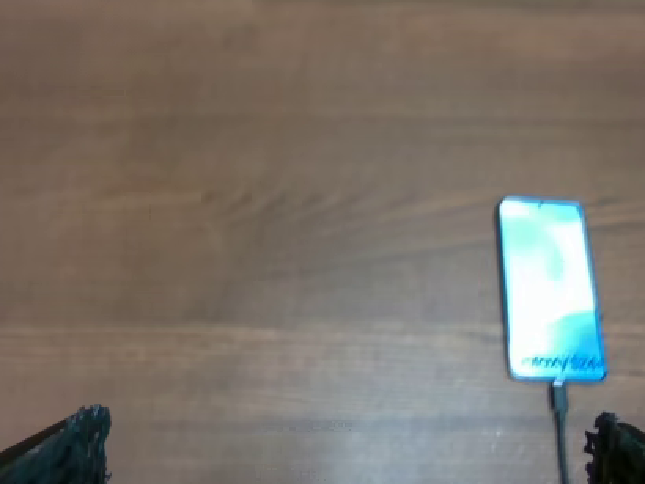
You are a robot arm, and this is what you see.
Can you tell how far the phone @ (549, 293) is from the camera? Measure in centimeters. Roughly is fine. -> ~42 centimeters
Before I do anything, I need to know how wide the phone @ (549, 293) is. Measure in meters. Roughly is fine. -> ~0.08 meters
